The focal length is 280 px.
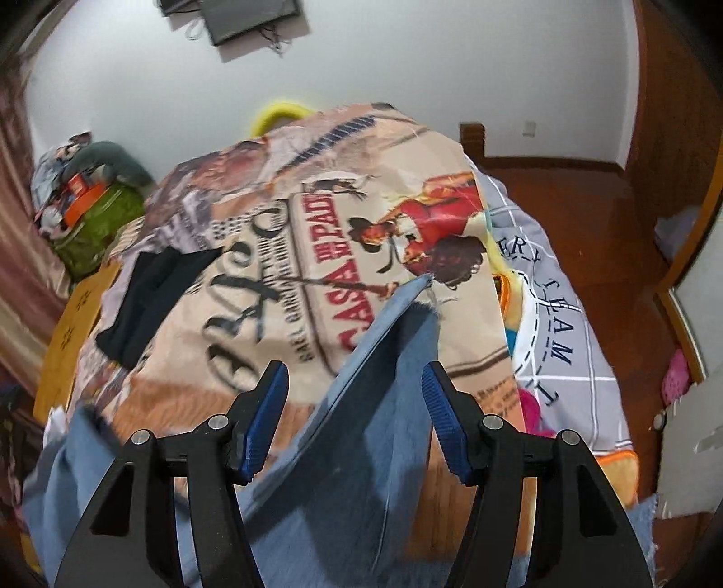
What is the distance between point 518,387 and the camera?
20.8 centimetres

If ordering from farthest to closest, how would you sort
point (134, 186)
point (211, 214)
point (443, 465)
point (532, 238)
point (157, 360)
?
point (134, 186) → point (211, 214) → point (532, 238) → point (157, 360) → point (443, 465)

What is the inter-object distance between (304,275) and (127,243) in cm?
88.3

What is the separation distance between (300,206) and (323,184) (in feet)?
0.278

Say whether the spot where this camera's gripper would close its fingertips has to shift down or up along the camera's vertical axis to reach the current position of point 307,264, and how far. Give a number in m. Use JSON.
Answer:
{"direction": "up", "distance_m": 0.072}

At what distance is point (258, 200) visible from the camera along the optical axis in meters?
0.481

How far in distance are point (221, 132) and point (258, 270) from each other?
1.277 metres

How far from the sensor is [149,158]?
43.82 inches

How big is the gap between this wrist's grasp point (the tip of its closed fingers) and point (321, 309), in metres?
0.125

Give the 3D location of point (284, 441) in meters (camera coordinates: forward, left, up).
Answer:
(0.201, 0.056, -0.114)

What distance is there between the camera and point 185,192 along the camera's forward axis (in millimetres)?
512

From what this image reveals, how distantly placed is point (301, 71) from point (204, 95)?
1.584 ft

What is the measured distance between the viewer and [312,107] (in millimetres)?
1053

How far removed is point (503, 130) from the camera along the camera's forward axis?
111.5 centimetres

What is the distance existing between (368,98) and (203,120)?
813 millimetres

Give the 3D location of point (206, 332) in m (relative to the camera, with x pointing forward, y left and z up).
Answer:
(0.239, 0.139, -0.031)

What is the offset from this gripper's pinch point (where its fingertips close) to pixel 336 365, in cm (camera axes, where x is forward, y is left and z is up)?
(10.8, 1.5, -2.0)

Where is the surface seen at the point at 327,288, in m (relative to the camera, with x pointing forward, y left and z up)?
(0.265, 0.024, 0.011)

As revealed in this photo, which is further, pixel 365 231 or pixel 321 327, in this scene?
pixel 365 231

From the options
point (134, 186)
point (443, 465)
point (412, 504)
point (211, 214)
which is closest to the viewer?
point (412, 504)

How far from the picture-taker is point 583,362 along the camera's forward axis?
20.8 centimetres

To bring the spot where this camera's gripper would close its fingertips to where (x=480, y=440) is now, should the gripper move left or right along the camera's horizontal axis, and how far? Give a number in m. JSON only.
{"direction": "right", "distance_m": 0.036}

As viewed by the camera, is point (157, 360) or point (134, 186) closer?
point (157, 360)

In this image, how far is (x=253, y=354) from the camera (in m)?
0.239

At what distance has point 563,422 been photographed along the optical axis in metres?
0.184

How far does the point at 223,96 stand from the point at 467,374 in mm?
1434

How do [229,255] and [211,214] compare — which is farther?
[211,214]
